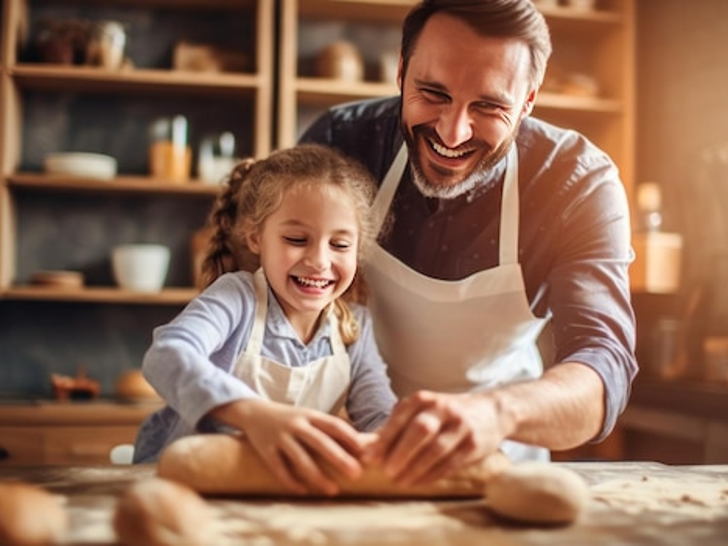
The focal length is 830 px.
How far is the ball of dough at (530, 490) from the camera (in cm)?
79.2
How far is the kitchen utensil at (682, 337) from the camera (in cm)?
258.2
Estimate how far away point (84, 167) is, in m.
2.725
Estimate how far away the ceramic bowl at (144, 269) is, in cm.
277.5
